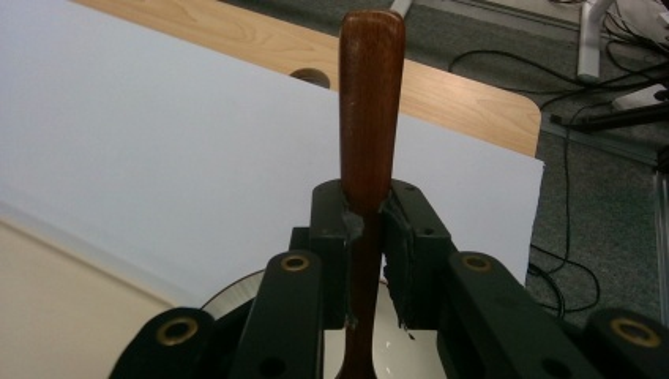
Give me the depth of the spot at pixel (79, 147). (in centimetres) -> 31.2
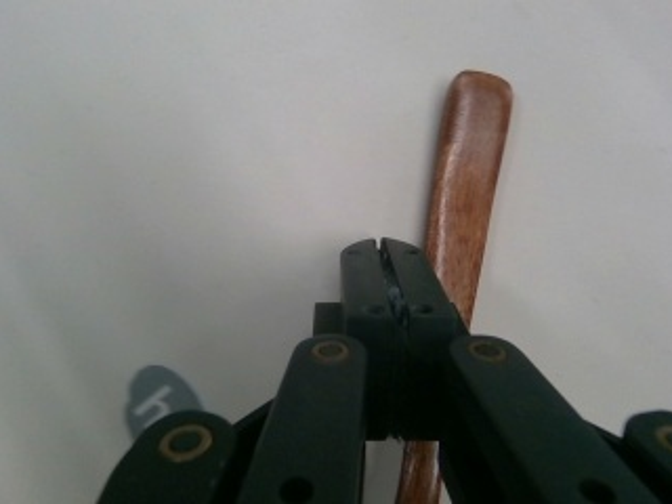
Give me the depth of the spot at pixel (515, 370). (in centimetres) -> 6.5
